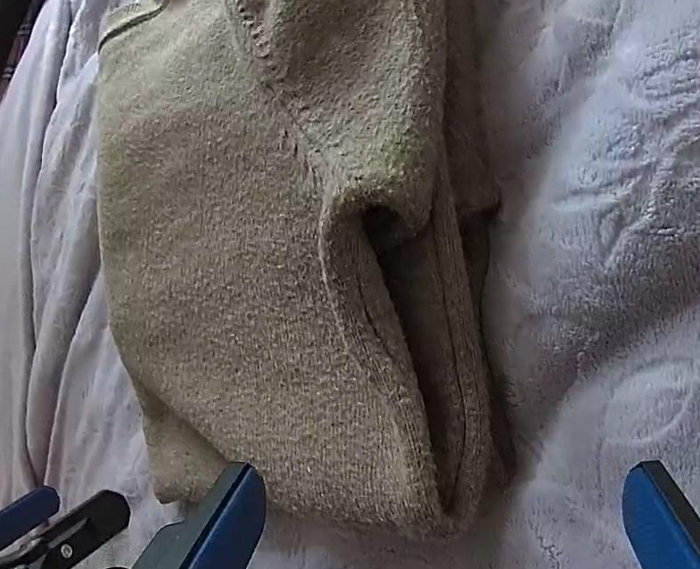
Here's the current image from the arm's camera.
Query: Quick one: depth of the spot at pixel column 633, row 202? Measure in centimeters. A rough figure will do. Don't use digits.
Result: eleven centimetres
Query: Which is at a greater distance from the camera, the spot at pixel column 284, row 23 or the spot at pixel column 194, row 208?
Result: the spot at pixel column 194, row 208
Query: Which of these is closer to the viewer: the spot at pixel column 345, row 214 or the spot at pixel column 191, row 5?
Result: the spot at pixel column 345, row 214
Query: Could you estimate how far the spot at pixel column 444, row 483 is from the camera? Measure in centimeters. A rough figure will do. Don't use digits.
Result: thirteen centimetres
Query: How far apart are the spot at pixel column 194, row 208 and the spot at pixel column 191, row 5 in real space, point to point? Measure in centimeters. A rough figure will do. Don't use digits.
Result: eleven centimetres
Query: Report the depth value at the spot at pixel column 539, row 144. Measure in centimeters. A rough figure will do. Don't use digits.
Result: fourteen centimetres
